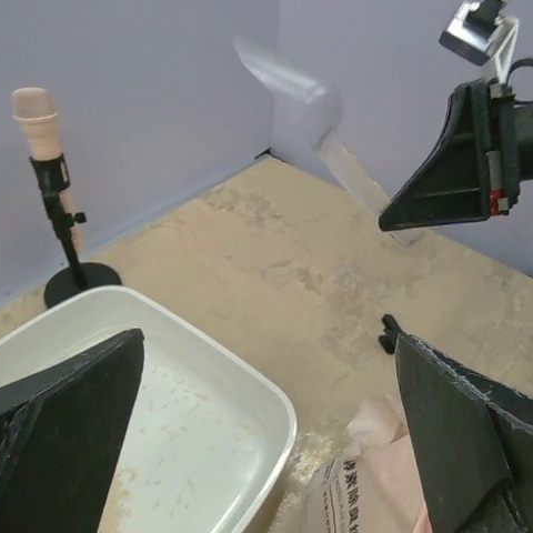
The horizontal offset in the image from the tool tip to the bag at <365, 491> is 5.9 cm right.
The litter box at <210, 439> lies ahead of the gripper tips, along the gripper axis, by 11.7 cm.
The off-center distance of the litter box at <210, 439> from the gripper centerline is 9.1 cm left.
